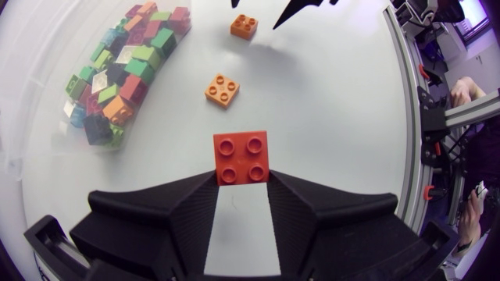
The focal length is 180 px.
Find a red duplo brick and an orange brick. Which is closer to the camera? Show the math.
Red duplo brick: at (240, 147), depth ≈ 10.8 cm
Orange brick: at (223, 89), depth ≈ 20.7 cm
Depths: 10.8 < 20.7
Answer: red duplo brick
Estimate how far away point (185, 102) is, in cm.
22.0
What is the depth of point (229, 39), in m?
0.243
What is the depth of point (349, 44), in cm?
26.2
